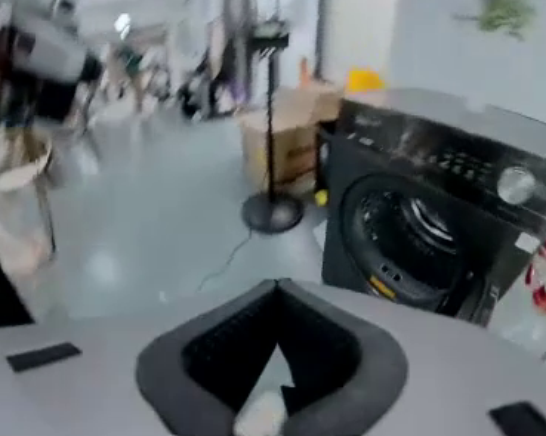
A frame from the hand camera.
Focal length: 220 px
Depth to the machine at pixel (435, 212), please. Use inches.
17.3 inches

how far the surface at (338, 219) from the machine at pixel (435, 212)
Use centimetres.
37.7 centimetres

